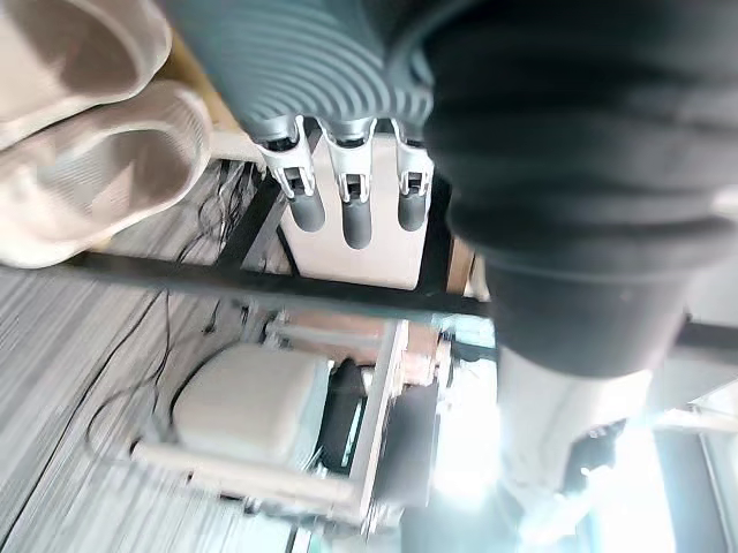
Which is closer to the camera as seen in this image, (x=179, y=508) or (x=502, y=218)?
(x=502, y=218)

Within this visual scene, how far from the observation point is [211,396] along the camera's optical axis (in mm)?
1041

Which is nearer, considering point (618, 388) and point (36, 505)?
point (618, 388)

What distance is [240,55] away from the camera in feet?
0.213

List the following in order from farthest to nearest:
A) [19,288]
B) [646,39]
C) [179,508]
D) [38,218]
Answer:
[179,508], [19,288], [38,218], [646,39]

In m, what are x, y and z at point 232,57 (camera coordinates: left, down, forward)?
(0.028, -0.044, 0.065)

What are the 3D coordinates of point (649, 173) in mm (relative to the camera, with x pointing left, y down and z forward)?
(-33, -14, 43)

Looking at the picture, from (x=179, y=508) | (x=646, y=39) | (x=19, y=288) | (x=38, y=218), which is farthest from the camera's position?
(x=179, y=508)

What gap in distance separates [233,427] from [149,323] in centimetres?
37.2

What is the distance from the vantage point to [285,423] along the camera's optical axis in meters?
1.001

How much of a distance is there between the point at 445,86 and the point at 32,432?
992 mm

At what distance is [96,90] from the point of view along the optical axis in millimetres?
244

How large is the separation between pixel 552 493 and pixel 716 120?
3.45 inches

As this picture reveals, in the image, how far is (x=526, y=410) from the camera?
2.96 inches

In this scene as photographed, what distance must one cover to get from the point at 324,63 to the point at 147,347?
1.101m

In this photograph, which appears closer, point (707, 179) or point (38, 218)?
point (707, 179)

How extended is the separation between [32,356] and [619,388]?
944 millimetres

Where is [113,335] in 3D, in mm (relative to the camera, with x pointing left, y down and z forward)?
(651, 116, 831)

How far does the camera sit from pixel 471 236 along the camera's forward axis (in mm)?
60

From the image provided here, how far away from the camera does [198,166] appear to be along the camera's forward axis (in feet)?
1.104

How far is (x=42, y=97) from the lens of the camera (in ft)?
0.724

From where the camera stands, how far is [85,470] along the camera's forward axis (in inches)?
31.50

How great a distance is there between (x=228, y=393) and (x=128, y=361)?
284mm
